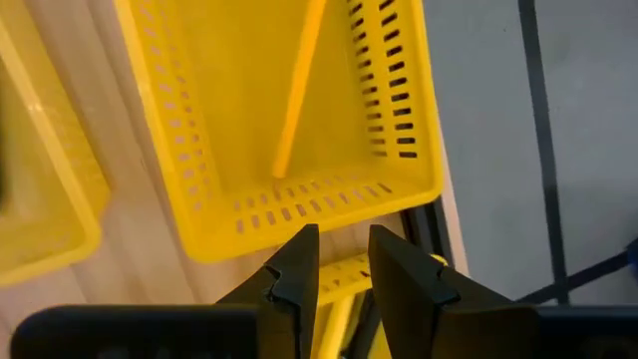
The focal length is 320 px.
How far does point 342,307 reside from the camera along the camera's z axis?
18.6 centimetres

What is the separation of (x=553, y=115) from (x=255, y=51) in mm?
1444

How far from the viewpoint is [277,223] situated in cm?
13.9

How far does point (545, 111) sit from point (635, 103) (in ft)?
1.530

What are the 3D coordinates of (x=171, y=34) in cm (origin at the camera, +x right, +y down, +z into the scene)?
(-6.9, -7.0, 15.3)

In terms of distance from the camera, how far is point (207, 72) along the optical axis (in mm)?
166

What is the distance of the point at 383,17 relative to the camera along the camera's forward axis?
0.151 m

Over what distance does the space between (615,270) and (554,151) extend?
66.5cm

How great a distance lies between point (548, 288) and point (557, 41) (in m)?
0.986

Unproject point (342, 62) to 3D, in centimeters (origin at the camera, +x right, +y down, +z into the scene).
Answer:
(1.4, -6.6, 18.1)

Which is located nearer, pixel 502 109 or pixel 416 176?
pixel 416 176

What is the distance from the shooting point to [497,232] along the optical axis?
1.239m

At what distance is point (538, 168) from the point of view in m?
1.253

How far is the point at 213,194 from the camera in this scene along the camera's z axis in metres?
0.161

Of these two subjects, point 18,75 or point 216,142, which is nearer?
point 18,75

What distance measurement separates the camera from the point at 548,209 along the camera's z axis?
4.229 feet

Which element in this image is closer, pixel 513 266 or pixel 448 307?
pixel 448 307

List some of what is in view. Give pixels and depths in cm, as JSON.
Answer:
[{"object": "orange pencil", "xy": [297, 90], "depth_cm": 17.8}]
